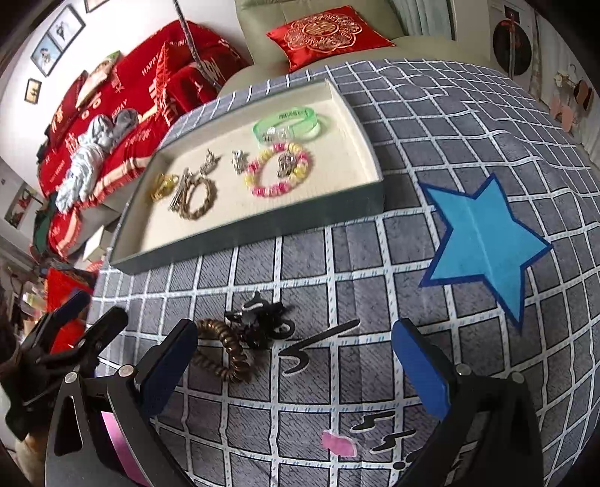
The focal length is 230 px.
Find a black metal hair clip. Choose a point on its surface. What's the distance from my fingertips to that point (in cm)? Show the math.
Where the fingertips would meet: pixel (295, 319), depth ≈ 12.9 cm
Black metal hair clip: pixel (261, 320), depth ≈ 14.8 cm
Forward = object depth − fingertip depth = 14.8 − 12.9 = 1.9 cm
Right of the fingertips ≈ -2.2 cm
Down from the fingertips ≈ 0.6 cm
Distance = √(forward² + right² + down²) = √(1.9² + (-2.2)² + 0.6²) = 3.0 cm
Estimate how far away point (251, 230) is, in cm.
17.1
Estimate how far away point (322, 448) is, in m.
0.10
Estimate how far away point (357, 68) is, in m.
0.29
